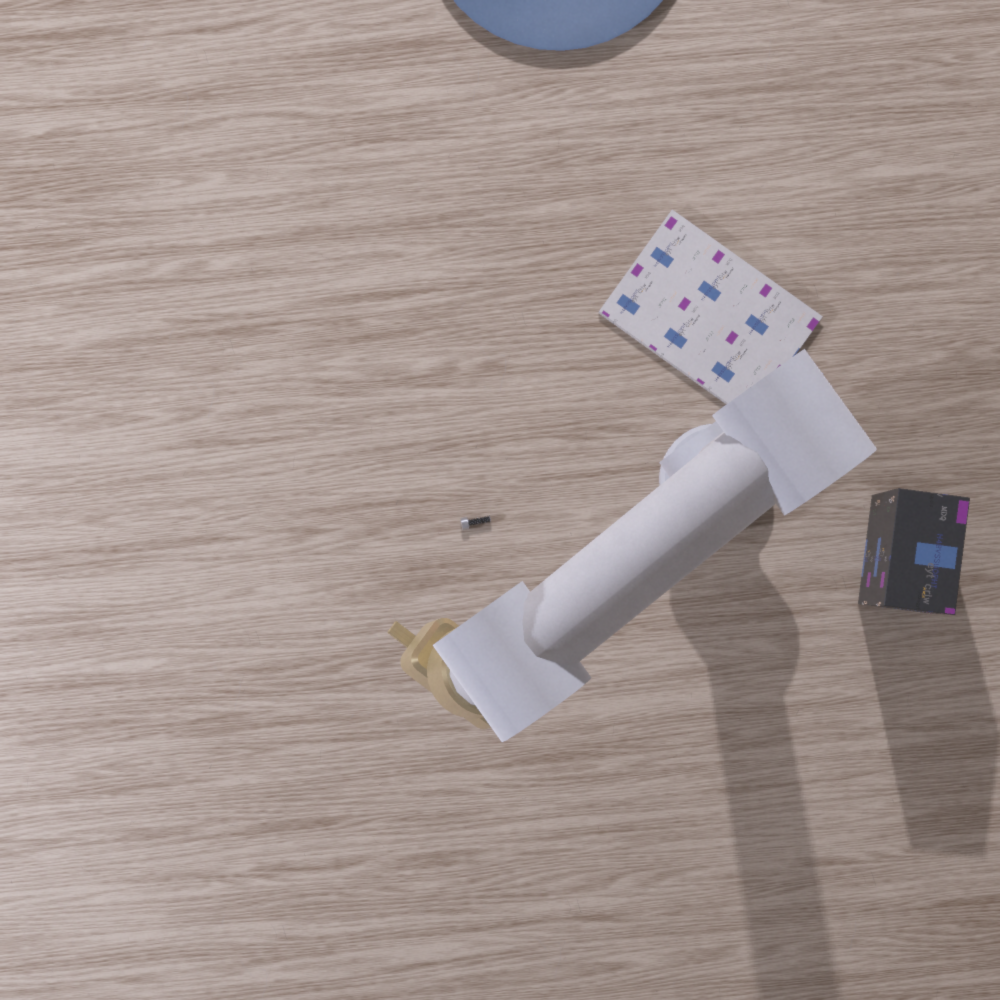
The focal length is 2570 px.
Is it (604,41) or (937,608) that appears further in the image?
(604,41)

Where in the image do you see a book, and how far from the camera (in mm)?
[708, 310], 2454 mm

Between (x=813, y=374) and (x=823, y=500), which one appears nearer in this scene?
(x=813, y=374)

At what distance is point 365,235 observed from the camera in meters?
2.47

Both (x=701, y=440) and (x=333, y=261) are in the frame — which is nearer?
(x=701, y=440)

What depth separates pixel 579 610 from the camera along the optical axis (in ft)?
5.95

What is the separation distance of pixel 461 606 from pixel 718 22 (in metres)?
0.61

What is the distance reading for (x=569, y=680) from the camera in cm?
182.8

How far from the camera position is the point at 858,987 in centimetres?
244.1

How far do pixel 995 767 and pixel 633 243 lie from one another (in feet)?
2.00

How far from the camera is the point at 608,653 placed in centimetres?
245.4

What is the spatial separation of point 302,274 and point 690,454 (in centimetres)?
43.2

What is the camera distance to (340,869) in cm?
245.1

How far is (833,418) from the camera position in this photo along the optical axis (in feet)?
5.78

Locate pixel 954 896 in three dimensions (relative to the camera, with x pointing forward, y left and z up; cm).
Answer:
(244.3, -43.2, -37.7)

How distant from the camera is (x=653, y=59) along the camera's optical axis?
8.110 ft

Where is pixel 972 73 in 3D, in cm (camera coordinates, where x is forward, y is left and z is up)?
(246.8, -45.4, 41.0)

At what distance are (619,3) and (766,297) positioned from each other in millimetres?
315
